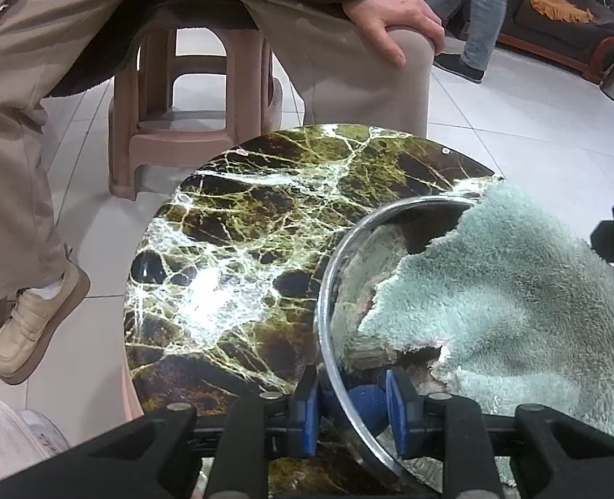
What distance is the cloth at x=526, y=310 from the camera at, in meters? 0.157 m
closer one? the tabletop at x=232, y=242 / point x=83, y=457 Point x=83, y=457
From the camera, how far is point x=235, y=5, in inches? 23.1 in
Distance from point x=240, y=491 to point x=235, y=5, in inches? 27.0 in
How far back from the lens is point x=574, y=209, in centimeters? 113.1 cm
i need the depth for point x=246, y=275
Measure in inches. 8.3 in
